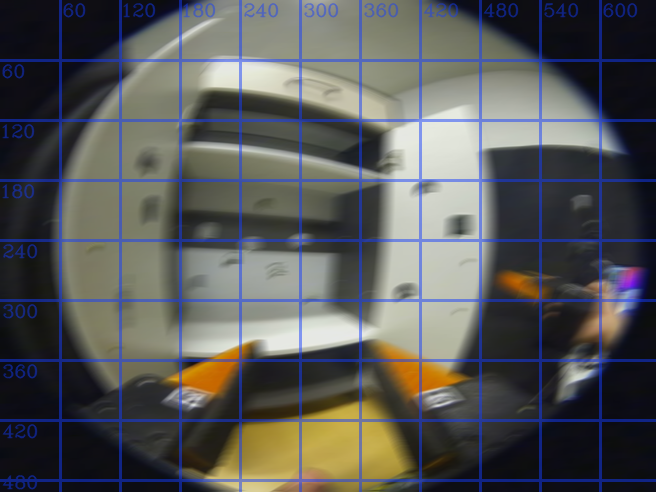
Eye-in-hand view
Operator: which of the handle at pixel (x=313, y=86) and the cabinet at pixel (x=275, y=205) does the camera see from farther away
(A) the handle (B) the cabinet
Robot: B
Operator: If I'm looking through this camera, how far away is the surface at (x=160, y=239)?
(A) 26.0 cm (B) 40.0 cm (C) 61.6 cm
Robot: A
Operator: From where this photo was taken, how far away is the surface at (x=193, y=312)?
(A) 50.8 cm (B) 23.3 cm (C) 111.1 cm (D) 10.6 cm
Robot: A
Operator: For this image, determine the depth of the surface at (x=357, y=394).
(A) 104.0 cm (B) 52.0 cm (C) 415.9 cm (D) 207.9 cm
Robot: B
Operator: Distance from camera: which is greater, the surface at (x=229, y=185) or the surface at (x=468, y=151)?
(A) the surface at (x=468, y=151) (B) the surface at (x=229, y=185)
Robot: B
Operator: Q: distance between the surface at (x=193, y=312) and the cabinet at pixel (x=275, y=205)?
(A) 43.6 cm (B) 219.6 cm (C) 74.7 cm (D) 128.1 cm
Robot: A
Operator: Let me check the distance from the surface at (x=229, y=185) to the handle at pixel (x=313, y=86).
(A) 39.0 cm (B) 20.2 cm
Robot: A
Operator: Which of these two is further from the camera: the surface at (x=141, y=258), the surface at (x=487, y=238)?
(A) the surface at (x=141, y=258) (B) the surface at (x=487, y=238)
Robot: B
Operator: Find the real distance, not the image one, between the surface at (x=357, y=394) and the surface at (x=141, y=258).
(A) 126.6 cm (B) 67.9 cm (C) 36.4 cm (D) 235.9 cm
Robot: B
